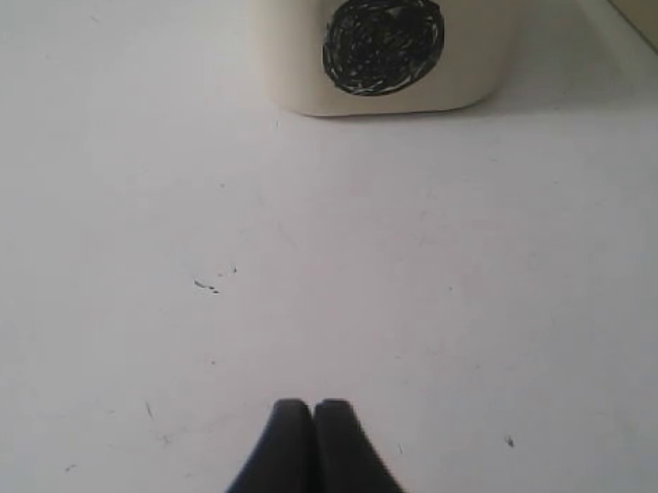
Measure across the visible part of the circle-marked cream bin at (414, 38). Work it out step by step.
Actual size ~ 15.1 cm
Edges: (256, 39), (513, 39)
Size in pixels = 513 - 256 = 257 px
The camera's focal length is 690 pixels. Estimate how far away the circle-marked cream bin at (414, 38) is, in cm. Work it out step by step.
Depth = focal length * actual size / size in pixels = 690 * 15.1 / 257 = 40.5 cm
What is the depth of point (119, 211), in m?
0.369
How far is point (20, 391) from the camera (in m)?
0.282
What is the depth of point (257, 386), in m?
0.280
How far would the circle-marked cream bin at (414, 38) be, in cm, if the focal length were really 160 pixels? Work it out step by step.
Depth = focal length * actual size / size in pixels = 160 * 15.1 / 257 = 9.4 cm
